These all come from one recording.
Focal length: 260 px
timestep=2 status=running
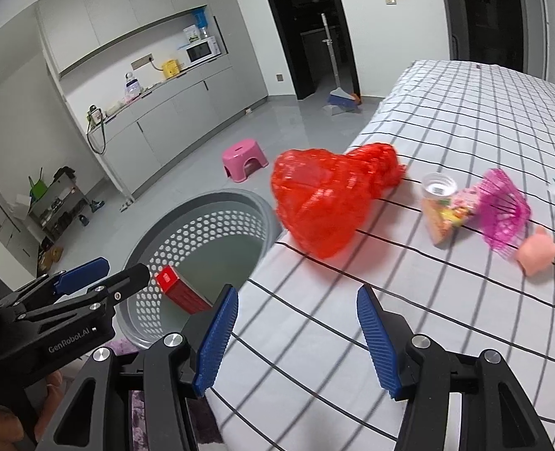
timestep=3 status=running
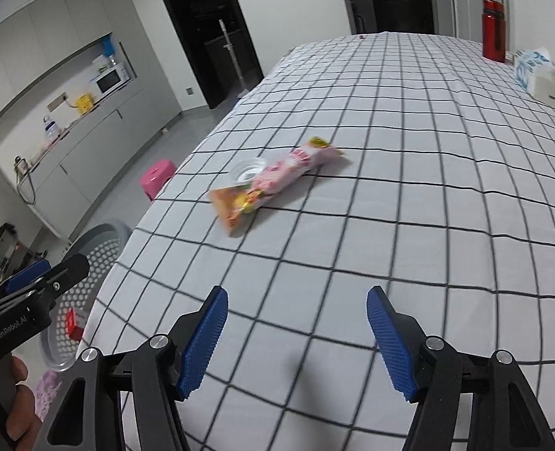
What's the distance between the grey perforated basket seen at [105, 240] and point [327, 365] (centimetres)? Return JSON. {"estimate_cm": 43.2}
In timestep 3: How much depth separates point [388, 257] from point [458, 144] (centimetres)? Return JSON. {"estimate_cm": 4.9}
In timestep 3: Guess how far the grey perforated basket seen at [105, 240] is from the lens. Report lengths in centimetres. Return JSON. {"estimate_cm": 38.7}
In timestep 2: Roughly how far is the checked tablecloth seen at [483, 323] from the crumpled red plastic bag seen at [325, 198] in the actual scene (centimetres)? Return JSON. {"estimate_cm": 15.6}
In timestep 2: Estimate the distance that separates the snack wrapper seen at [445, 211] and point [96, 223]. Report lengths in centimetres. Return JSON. {"estimate_cm": 298.4}
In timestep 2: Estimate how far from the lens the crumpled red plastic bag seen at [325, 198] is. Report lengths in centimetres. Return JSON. {"estimate_cm": 18.6}
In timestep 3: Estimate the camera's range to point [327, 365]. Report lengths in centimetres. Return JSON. {"estimate_cm": 12.7}
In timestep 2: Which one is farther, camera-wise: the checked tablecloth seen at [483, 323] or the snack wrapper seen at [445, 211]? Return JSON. {"estimate": "snack wrapper"}
